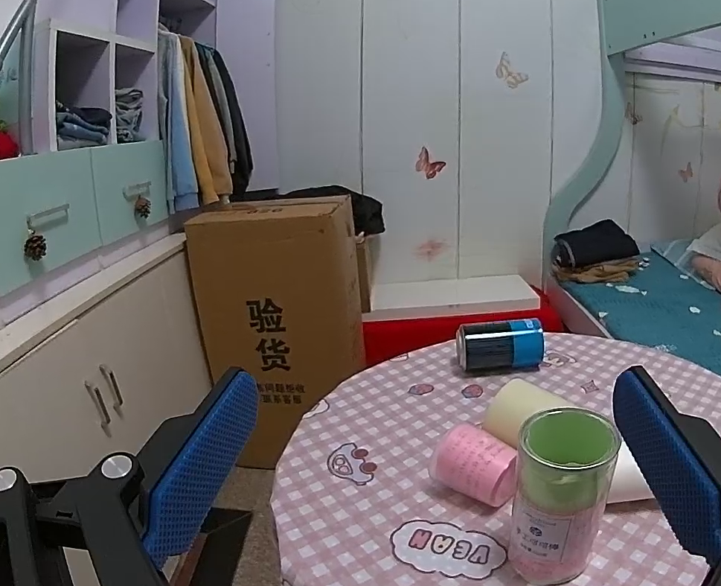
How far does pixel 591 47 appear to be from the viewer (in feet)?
5.029

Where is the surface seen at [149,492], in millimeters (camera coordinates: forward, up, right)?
(74, -38, -41)

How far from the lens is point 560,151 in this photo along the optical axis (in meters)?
1.702

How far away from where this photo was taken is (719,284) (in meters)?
1.318

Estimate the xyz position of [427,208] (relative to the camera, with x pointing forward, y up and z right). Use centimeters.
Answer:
(182.8, 34.2, 27.1)

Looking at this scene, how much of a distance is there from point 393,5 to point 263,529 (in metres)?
1.896

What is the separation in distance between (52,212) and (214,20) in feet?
3.848

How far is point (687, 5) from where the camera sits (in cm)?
88.6

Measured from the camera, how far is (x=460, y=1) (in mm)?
1527

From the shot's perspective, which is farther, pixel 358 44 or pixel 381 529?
pixel 358 44

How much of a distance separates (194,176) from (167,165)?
9.7 centimetres

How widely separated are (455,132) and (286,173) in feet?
2.316

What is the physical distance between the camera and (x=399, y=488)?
16.33 inches

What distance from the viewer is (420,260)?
1.901 meters

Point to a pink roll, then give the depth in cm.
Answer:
[471,463], 36.5 cm

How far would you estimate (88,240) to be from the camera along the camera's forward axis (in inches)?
36.59

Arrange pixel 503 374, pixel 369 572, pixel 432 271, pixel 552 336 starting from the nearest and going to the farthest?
pixel 369 572 < pixel 503 374 < pixel 552 336 < pixel 432 271

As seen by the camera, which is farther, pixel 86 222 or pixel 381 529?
pixel 86 222
